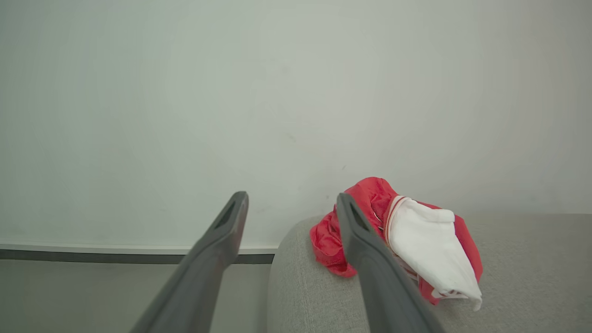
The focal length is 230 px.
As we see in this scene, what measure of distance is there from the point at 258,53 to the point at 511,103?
2.311ft

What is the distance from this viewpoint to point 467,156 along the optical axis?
0.66 meters

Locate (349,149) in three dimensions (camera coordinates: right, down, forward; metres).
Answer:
(0.155, -0.100, 0.623)

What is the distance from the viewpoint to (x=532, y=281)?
0.27 m

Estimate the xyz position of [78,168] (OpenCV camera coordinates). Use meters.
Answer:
(-0.563, -0.045, 0.568)

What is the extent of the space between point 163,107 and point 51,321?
591mm

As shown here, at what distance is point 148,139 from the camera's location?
559mm

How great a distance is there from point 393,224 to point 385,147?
0.42 metres

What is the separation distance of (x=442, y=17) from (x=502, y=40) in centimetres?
18.4

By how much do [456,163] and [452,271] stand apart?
0.60 m

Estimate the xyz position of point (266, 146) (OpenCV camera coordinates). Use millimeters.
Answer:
(-74, -103, 597)

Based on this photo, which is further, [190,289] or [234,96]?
[234,96]

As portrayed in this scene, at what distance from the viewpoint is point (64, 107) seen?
0.51 meters

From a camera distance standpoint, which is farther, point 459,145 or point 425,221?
point 459,145

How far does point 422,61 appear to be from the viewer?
0.54 metres

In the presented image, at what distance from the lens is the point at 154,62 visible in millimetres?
491

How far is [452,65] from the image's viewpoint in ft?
1.80

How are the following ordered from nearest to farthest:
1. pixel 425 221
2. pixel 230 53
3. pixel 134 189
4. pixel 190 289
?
pixel 190 289 < pixel 425 221 < pixel 230 53 < pixel 134 189

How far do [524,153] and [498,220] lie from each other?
0.45 metres

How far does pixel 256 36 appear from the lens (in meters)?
0.49

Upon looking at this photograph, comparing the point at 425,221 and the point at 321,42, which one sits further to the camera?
the point at 321,42

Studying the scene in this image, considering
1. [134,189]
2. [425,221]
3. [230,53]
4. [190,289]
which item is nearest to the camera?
[190,289]

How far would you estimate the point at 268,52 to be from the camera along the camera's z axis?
0.51 meters
